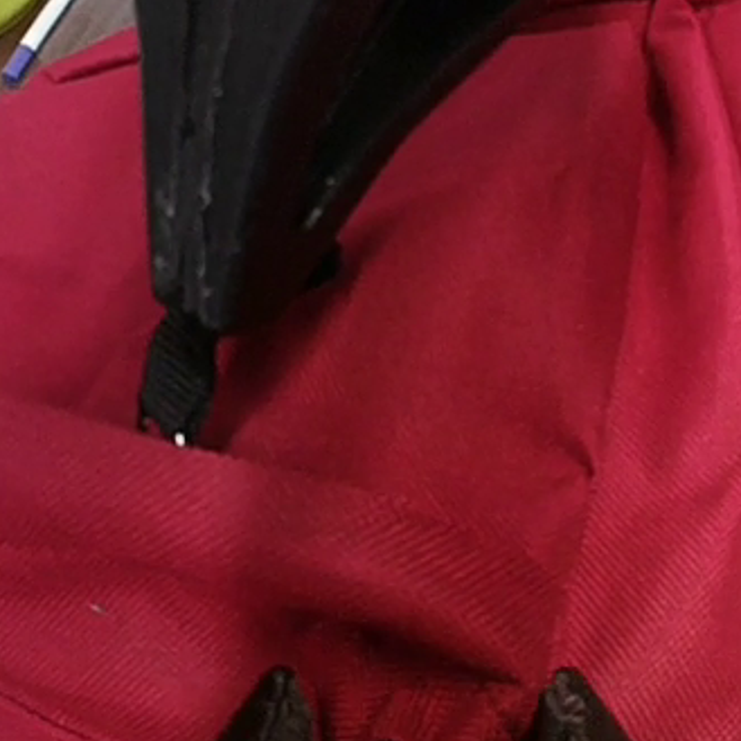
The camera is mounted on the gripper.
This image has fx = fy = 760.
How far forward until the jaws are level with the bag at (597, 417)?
3.8 cm
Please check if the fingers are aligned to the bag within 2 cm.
nope
